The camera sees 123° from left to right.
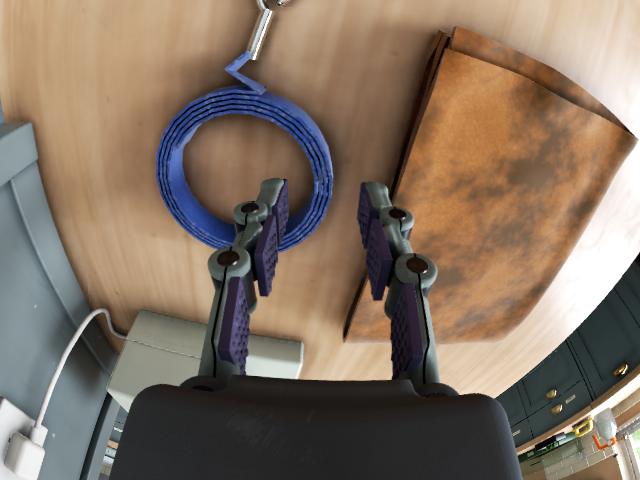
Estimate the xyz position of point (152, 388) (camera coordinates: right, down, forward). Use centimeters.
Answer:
(-3.2, 2.9, 4.6)

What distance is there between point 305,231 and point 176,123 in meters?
0.100

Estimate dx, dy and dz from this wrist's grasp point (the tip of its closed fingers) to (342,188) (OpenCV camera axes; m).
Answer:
(0.013, -0.022, 0.048)

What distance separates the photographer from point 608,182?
0.148 metres

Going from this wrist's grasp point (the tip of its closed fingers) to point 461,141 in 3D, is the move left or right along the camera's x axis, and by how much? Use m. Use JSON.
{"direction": "right", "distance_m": 0.076}

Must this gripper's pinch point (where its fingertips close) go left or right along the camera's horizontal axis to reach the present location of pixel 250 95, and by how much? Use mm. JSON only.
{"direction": "left", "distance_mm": 36}

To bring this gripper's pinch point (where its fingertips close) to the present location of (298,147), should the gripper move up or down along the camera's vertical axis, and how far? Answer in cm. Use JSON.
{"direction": "up", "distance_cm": 4.5}

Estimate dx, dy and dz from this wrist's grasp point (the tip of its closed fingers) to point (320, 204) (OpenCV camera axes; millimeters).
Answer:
(-1, -10, 34)

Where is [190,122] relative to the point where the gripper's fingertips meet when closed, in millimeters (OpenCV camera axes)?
(-71, -52, 1)

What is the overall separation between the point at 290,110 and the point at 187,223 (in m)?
0.099

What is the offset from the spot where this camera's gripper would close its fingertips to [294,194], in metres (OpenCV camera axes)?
(-0.018, -0.019, 0.052)

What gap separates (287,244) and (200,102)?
0.336 feet

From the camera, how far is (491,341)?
0.853 ft

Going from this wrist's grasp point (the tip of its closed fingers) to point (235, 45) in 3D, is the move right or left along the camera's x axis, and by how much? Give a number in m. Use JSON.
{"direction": "left", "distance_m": 0.047}

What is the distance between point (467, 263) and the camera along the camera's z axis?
0.658 feet

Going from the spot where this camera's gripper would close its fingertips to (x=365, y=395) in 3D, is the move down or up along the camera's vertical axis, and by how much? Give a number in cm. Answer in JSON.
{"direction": "down", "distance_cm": 4.1}

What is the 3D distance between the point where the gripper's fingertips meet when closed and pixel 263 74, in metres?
0.087

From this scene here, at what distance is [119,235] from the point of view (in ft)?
0.700

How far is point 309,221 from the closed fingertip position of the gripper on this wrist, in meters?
0.041

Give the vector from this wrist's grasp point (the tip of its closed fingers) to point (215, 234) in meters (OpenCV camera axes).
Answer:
(-0.071, 0.007, 0.050)
